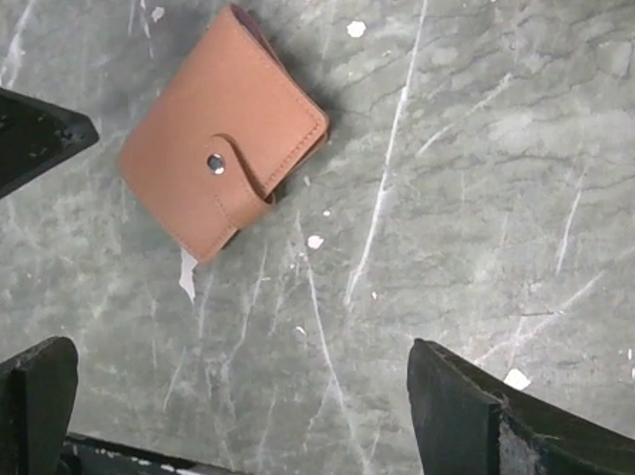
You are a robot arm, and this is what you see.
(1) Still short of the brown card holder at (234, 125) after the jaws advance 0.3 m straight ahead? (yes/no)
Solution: no
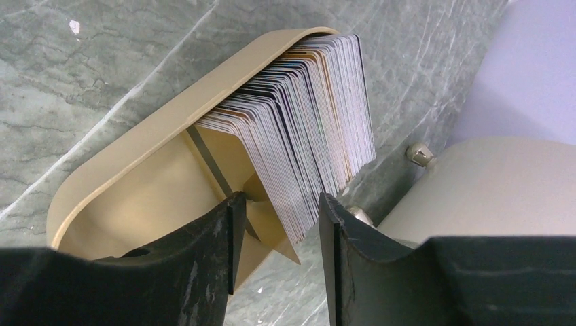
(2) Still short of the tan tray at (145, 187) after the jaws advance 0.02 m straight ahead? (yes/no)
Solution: no
